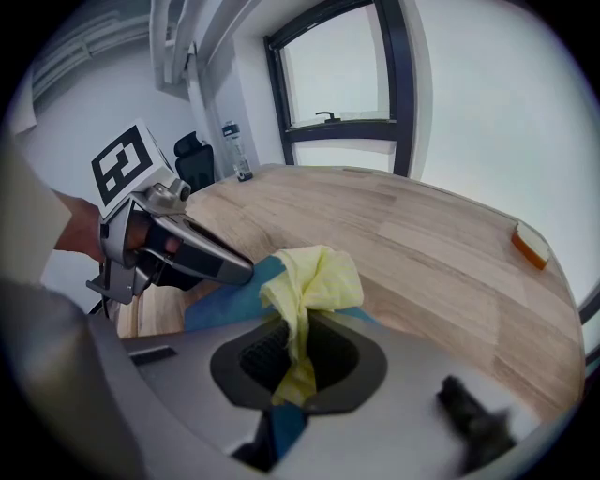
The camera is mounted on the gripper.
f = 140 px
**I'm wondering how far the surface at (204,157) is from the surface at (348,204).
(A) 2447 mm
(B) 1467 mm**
(B) 1467 mm

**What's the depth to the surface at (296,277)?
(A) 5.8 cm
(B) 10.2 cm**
(B) 10.2 cm

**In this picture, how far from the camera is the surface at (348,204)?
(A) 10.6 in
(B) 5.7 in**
(A) 10.6 in

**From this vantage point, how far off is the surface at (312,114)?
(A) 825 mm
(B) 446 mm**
(A) 825 mm

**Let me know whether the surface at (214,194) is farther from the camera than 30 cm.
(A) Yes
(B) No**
(A) Yes

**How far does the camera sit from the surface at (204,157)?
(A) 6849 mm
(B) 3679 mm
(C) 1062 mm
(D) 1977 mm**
(C) 1062 mm

